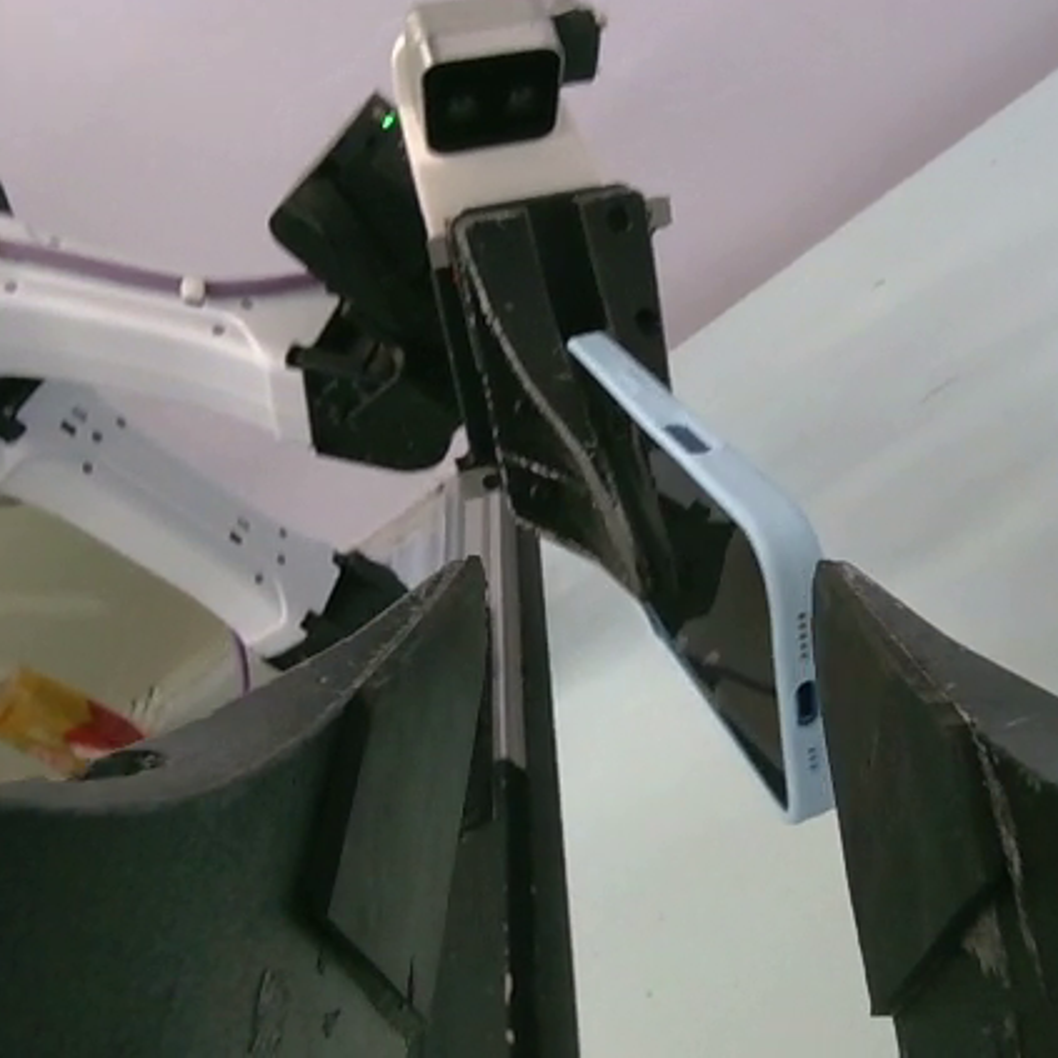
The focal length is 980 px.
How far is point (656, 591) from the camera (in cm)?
25.6
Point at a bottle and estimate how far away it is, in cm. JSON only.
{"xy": [36, 714], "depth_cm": 90.8}
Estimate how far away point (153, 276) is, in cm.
43.6
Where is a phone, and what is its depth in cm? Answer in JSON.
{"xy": [741, 544], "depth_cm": 18.7}
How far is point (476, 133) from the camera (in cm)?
29.5
